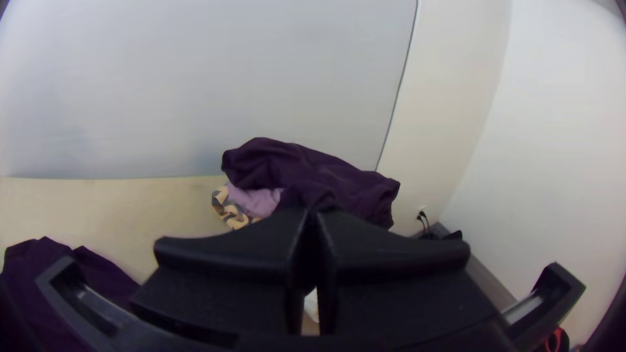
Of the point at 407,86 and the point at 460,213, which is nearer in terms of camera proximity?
the point at 407,86

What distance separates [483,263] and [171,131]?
202.2cm

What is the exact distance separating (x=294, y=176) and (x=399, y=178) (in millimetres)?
760

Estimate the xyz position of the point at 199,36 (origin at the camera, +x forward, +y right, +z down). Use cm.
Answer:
(37.9, -23.6, -23.4)

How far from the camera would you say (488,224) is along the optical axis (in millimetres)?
1179

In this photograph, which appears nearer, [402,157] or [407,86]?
[407,86]

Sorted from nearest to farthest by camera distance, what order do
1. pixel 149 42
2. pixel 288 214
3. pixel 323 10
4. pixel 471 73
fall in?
pixel 288 214 → pixel 149 42 → pixel 323 10 → pixel 471 73

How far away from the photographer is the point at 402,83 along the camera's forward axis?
67.5 centimetres

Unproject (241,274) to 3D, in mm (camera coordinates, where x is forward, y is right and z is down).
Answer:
(36, -13, 23)

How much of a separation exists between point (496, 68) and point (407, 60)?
35.25 inches

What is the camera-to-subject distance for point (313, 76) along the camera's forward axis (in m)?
0.540

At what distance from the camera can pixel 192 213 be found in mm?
365

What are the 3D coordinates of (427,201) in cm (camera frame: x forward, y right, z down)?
(121.1, 69.0, 31.3)

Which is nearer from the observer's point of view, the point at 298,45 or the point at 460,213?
the point at 298,45

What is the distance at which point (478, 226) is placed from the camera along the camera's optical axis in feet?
4.091

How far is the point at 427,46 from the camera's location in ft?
2.112

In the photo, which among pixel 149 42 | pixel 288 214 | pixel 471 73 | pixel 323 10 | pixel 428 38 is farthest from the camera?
pixel 471 73

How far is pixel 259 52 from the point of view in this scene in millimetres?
455

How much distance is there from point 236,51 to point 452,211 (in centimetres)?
174.4

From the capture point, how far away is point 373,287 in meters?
0.036

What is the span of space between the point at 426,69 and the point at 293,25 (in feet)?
1.660

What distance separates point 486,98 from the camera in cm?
103.4

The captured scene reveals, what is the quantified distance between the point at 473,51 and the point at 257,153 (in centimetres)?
105.1
